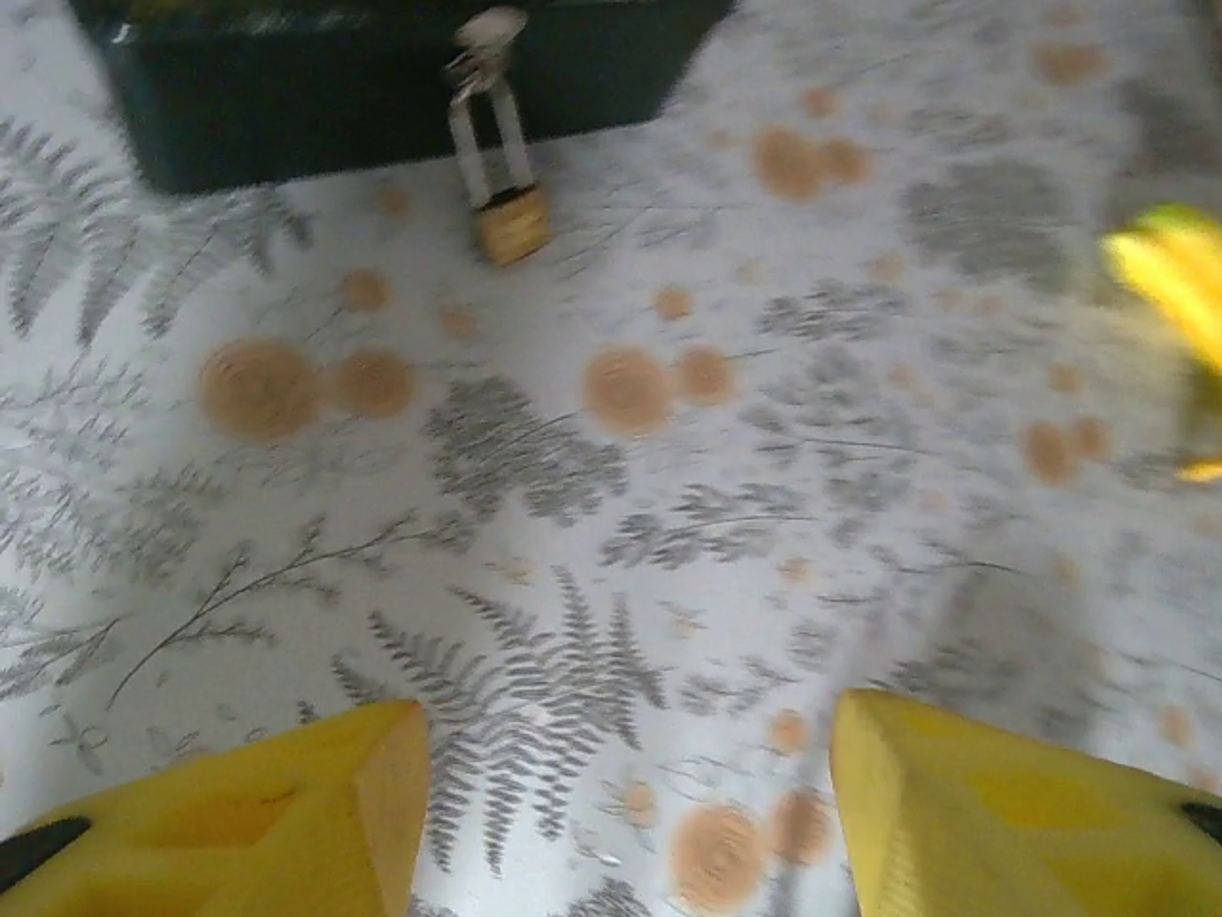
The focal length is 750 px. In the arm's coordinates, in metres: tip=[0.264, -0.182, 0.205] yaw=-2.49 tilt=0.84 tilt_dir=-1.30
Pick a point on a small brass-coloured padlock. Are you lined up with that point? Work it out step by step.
Small brass-coloured padlock: pixel (510, 224)
Going straight down, the gripper lands at: (422, 713)
Offset right in the image ≈ 0.020 m
Offset up in the image ≈ 0.191 m
Image right, in the arm's axes = (cos(yaw), sin(yaw)) = (cos(-2.49), sin(-2.49)) = (-0.795, -0.606)
Image up, in the arm's axes = (-sin(yaw), cos(yaw)) = (0.606, -0.795)
Move = offset right · image right + offset up · image up = 0.020 · (-0.795, -0.606) + 0.191 · (0.606, -0.795) = (0.100, -0.164) m
Target = tip + move = (0.264, -0.182) + (0.100, -0.164) = (0.364, -0.346) m
Length of the move = √(0.100² + (-0.164)²) = 0.192 m
Lined up (within 0.02 m)? 0.192 ≥ 0.02, so no
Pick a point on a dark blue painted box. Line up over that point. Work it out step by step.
Dark blue painted box: pixel (346, 86)
Going straight down, the gripper lands at: (422, 713)
Offset right in the image ≈ -0.048 m
Offset up in the image ≈ 0.208 m
Image right, in the arm's axes = (cos(yaw), sin(yaw)) = (cos(-2.49), sin(-2.49)) = (-0.795, -0.606)
Image up, in the arm's axes = (-sin(yaw), cos(yaw)) = (0.606, -0.795)
Move = offset right · image right + offset up · image up = -0.048 · (-0.795, -0.606) + 0.208 · (0.606, -0.795) = (0.164, -0.136) m
Target = tip + move = (0.264, -0.182) + (0.164, -0.136) = (0.428, -0.318) m
Length of the move = √(0.164² + (-0.136)²) = 0.213 m
Lined up already (within 0.02 m)? 0.213 ≥ 0.02, so no
